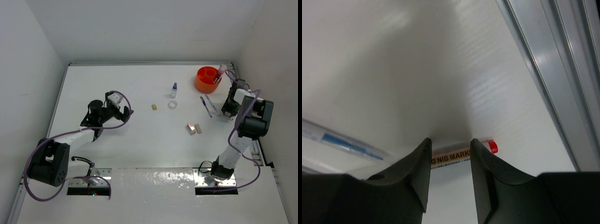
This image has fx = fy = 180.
Input: how far away is the grooved metal rail @ (562, 69) from the camera in this shot
Output: 14.1 centimetres.
Input: From where this photo was taken, how far away is pixel (368, 35)?
Output: 10.9 centimetres.
Input: At what distance from the camera does the slim red-capped marker @ (451, 156) appear?
Output: 15.7 centimetres.
